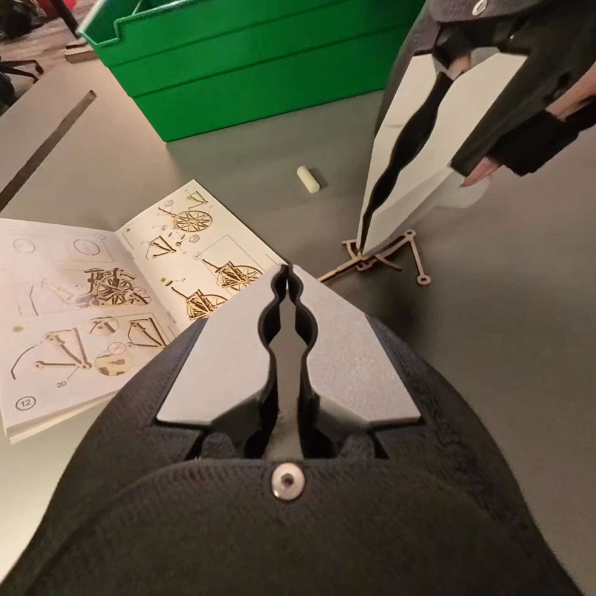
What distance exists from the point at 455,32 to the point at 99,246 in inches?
10.38

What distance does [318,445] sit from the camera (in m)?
0.142

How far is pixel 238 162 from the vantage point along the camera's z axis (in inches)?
10.46

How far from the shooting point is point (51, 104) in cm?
41.0

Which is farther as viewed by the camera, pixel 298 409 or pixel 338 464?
pixel 298 409

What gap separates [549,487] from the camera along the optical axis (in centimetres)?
12.2

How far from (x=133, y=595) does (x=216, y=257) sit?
19.4 cm

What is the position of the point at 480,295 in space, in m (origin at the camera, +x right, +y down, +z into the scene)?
(0.108, -0.001, 0.166)

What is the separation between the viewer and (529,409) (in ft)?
0.446

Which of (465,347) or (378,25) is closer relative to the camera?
(465,347)

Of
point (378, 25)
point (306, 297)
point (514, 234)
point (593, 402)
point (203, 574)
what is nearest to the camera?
point (203, 574)

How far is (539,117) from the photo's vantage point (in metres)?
0.113

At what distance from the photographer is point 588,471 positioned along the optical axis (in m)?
0.123

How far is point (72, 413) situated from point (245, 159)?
241mm

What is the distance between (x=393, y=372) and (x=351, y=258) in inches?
4.94

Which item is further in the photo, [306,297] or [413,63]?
[413,63]

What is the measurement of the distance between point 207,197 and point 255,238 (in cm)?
7.6

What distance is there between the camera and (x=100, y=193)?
280 mm

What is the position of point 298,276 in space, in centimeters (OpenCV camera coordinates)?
(0.0, -1.0, 12.1)

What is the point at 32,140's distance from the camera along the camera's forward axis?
0.363 metres

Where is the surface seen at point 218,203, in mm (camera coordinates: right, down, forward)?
(-71, -85, 242)

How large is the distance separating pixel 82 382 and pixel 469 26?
9.65 inches

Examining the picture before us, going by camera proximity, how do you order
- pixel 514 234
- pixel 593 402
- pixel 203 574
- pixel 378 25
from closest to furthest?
pixel 203 574
pixel 593 402
pixel 514 234
pixel 378 25
